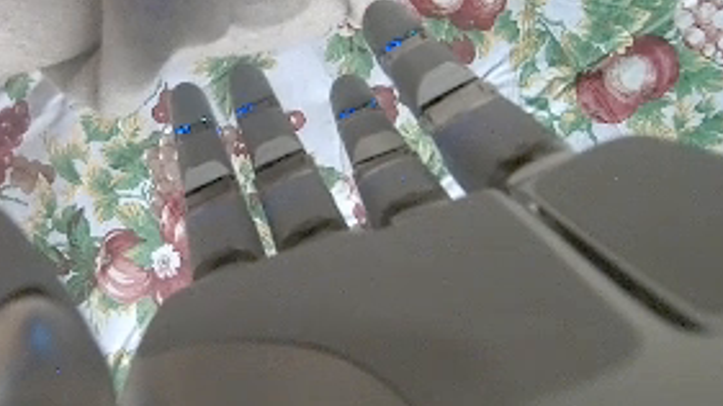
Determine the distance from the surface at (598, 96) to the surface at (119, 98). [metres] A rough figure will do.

0.51 metres

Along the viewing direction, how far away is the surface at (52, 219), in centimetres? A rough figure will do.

51 centimetres

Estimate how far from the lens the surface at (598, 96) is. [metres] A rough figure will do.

0.61 metres

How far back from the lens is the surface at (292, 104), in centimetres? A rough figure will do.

56 centimetres

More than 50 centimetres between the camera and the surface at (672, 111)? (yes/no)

Yes

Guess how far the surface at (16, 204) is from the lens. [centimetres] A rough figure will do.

51 centimetres

